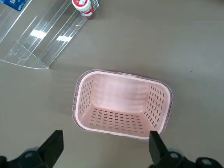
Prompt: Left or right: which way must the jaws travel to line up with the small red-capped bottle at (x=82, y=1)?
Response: Pretty sure it's left.

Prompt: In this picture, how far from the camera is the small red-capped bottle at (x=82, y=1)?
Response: Estimated at 0.445 meters.

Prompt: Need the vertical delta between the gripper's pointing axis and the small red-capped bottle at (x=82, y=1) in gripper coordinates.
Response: Nudge it 0.267 meters up.

